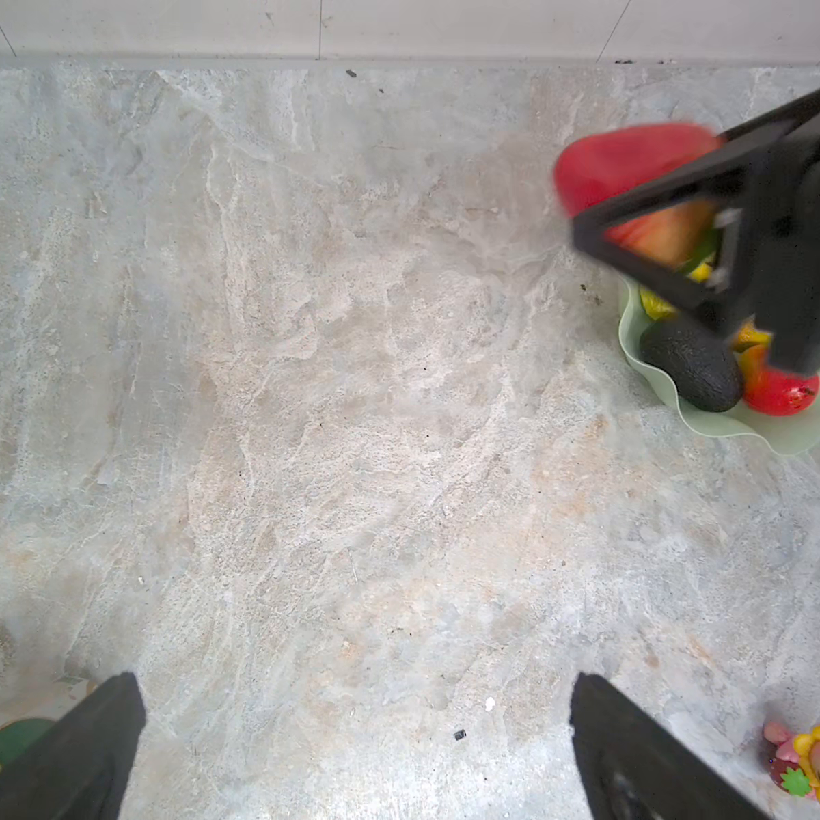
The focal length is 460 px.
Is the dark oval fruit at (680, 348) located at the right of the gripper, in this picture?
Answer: yes
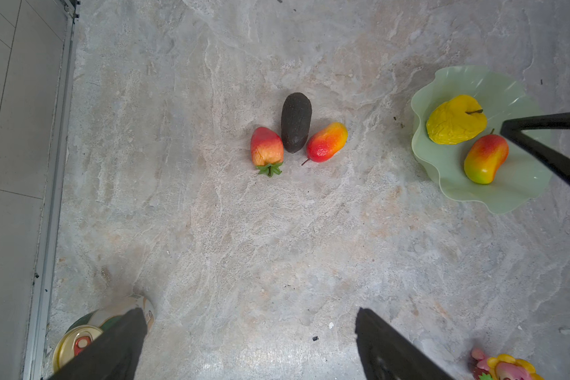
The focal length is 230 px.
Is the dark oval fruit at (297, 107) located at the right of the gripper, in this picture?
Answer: yes
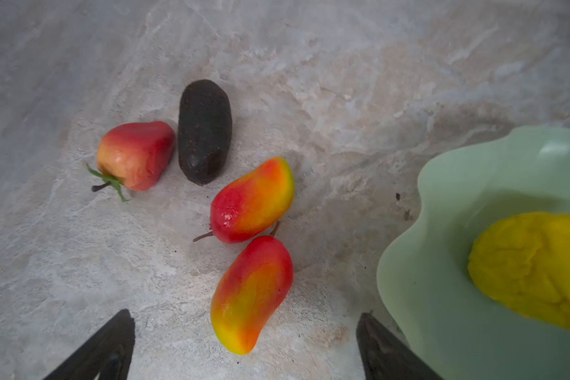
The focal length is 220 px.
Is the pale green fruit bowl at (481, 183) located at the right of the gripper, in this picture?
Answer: yes
